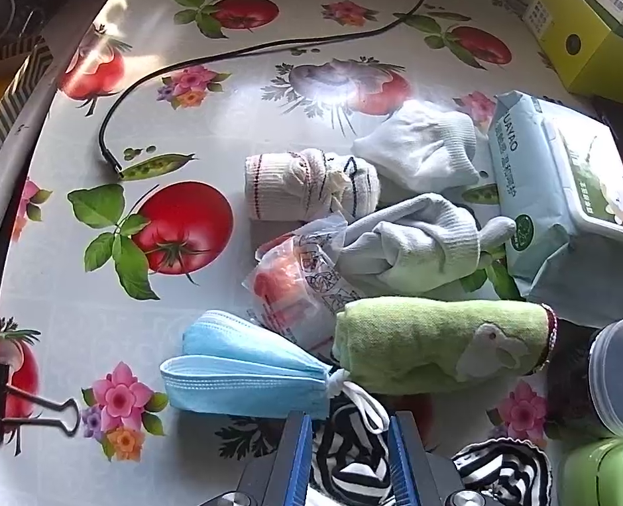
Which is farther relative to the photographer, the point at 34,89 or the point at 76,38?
the point at 76,38

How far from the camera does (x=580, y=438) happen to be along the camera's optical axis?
0.203 meters

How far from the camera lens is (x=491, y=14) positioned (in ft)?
1.337

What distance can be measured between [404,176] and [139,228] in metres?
0.173

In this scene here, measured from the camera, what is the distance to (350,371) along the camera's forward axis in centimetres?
18.6

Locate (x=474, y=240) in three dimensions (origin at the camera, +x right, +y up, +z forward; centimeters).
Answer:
(8.8, 0.9, 20.9)

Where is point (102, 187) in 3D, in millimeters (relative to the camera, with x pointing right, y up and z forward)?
(-151, 52, 266)

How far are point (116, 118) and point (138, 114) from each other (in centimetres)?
1.9

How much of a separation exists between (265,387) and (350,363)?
0.042 metres

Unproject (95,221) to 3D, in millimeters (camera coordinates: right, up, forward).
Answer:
(-149, 27, 255)

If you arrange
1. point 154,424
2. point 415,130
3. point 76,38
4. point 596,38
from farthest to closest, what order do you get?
point 76,38 → point 596,38 → point 415,130 → point 154,424

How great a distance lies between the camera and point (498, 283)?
0.823ft

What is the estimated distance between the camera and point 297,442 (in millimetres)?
93

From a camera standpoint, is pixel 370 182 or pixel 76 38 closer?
pixel 370 182

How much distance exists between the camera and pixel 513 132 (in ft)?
0.837

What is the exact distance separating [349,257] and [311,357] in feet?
0.187

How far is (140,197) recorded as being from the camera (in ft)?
0.867

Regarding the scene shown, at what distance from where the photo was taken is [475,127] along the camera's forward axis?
0.309m

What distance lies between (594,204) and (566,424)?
0.467ft

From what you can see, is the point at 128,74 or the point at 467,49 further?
the point at 467,49

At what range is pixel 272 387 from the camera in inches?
7.30

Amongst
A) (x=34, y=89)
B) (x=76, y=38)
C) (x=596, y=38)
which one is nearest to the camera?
(x=596, y=38)

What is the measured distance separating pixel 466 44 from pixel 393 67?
107mm
